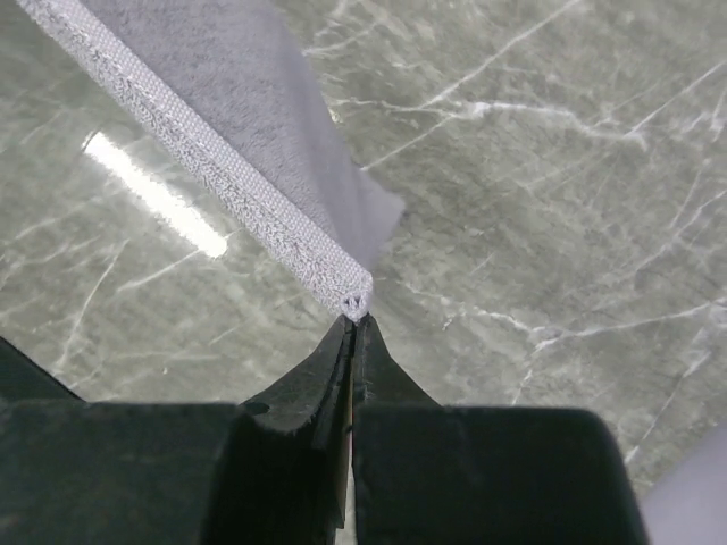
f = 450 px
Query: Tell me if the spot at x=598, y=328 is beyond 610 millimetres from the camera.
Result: No
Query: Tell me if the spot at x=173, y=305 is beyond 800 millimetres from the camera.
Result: No
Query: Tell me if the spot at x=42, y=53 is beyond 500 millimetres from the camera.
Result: No
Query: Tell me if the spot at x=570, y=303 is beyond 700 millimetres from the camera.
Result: No
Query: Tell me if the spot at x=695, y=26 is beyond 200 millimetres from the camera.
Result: Yes
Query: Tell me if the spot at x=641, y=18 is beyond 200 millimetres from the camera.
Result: Yes
